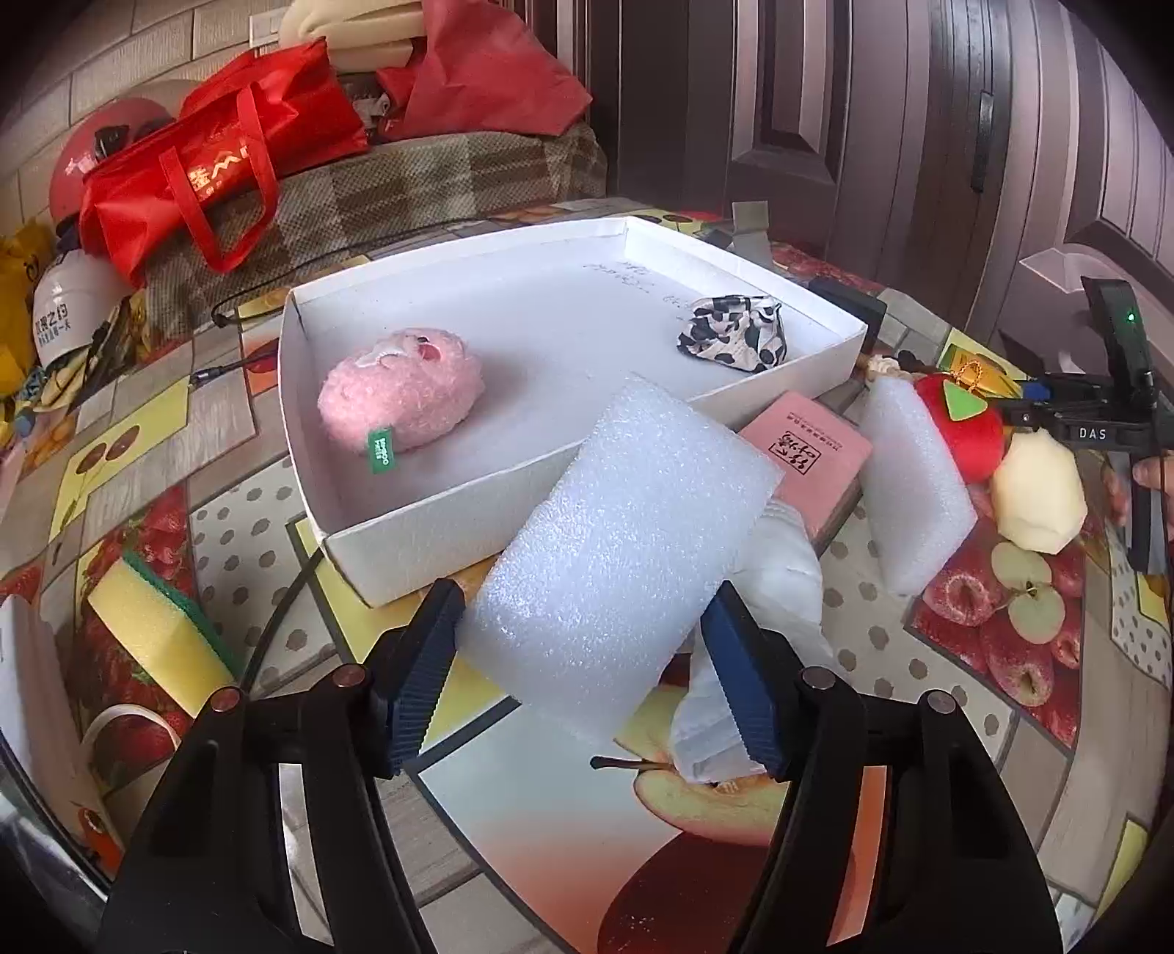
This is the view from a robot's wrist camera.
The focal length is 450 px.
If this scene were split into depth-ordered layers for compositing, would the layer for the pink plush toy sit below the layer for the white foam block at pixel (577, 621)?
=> yes
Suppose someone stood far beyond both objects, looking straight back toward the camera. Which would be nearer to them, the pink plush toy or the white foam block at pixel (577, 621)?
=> the pink plush toy
